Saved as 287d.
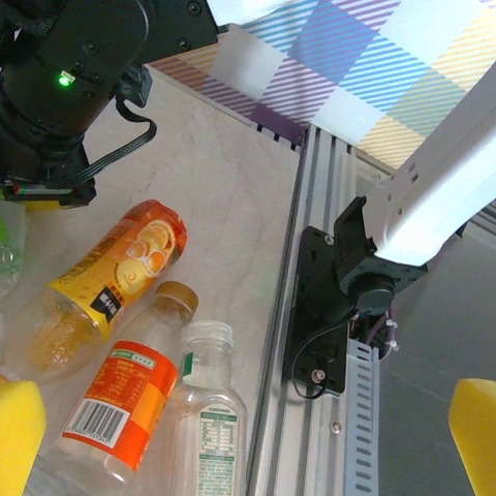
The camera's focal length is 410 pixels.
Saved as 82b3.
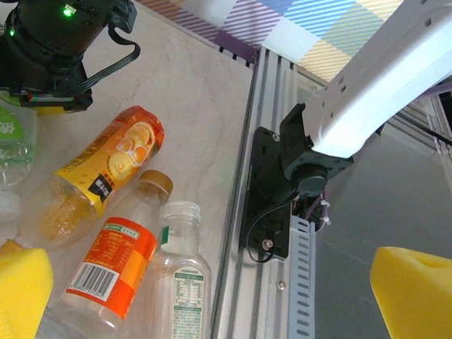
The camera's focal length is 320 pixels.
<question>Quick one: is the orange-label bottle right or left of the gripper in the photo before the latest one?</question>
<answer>Left</answer>
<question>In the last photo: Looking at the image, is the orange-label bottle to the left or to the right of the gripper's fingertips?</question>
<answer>Left</answer>
